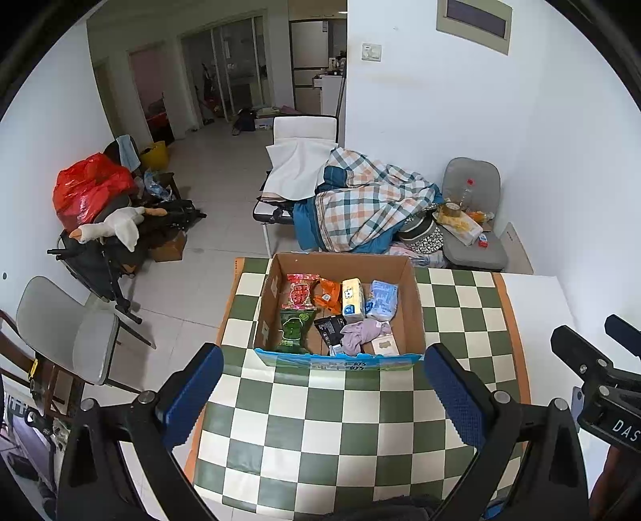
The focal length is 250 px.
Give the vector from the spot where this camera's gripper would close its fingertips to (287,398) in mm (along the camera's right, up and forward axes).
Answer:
(-77, -243, 361)

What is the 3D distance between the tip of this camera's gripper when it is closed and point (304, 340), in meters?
0.457

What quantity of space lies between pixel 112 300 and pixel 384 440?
6.264 feet

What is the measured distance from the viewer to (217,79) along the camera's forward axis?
309.9 centimetres

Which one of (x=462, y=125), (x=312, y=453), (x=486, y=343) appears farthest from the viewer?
(x=462, y=125)

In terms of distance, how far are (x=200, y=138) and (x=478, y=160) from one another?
4.034 metres

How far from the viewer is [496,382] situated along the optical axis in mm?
475

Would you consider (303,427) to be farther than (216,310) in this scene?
No

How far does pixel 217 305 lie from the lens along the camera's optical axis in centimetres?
147.1

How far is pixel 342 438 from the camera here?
43.5 centimetres

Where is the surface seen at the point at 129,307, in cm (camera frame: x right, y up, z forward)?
(-147.7, -26.4, 144.1)

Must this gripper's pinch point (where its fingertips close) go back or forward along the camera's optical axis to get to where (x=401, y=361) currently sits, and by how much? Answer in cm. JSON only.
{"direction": "forward", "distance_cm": 32.5}

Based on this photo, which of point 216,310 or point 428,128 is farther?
point 216,310

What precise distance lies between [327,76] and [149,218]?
2.029 meters

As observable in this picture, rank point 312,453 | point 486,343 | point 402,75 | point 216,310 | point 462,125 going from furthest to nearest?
1. point 216,310
2. point 462,125
3. point 402,75
4. point 486,343
5. point 312,453

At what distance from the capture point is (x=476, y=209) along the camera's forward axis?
121.1 cm

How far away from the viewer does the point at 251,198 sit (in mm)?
2150

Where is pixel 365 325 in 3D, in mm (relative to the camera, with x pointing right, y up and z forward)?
(94, -115, 530)

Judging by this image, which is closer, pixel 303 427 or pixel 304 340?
pixel 303 427

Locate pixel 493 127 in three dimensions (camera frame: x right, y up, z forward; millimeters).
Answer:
(911, 777, 901)

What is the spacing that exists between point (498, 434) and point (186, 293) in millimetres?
1789

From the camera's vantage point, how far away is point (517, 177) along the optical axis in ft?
3.225

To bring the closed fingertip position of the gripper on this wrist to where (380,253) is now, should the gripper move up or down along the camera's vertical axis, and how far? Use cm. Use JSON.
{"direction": "up", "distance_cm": 13.4}

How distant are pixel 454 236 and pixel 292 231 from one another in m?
1.149

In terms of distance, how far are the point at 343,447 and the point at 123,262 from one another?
1841mm

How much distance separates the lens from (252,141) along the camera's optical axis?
2991mm

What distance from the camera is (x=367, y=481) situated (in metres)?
0.370
